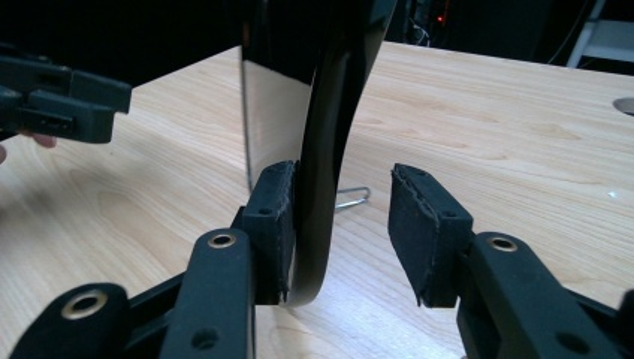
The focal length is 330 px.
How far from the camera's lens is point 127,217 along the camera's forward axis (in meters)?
0.249

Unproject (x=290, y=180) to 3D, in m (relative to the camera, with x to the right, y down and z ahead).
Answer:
(-0.007, 0.000, 0.093)

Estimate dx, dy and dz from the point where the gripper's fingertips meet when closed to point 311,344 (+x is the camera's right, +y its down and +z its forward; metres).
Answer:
(-0.011, 0.076, 0.053)

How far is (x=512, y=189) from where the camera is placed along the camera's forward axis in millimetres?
241

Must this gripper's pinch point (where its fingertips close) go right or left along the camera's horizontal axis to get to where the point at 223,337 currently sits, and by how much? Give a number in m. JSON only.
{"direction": "left", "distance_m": 0.022}

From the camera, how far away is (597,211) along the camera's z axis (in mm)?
218

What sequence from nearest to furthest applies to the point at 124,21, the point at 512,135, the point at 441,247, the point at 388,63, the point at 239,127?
the point at 441,247 < the point at 512,135 < the point at 239,127 < the point at 388,63 < the point at 124,21

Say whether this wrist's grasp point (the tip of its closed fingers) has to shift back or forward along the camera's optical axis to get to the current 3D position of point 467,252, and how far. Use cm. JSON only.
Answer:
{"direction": "back", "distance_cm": 3.6}

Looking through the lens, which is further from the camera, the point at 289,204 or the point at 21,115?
the point at 21,115

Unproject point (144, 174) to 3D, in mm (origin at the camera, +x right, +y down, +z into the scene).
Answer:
(-154, -6, 291)

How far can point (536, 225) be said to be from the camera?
21.3 centimetres

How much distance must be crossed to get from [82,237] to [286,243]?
226mm

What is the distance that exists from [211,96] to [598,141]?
0.404m

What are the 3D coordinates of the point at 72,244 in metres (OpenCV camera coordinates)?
(-0.174, 0.046, 0.231)

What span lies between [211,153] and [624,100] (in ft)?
1.360

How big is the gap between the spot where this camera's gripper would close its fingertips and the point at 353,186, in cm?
14.7

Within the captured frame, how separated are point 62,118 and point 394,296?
21.2cm

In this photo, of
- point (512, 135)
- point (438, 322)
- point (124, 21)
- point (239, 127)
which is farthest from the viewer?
point (124, 21)

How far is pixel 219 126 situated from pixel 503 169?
0.898ft

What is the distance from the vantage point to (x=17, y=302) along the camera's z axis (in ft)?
0.647

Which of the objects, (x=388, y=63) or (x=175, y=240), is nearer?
(x=175, y=240)

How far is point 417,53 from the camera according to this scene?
47.5 centimetres

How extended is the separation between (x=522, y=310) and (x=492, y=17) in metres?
1.679

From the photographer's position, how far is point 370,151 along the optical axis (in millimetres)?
293

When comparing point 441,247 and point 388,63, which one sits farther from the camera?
point 388,63

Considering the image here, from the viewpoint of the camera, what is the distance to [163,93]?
427 mm

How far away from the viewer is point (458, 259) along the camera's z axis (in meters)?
0.077
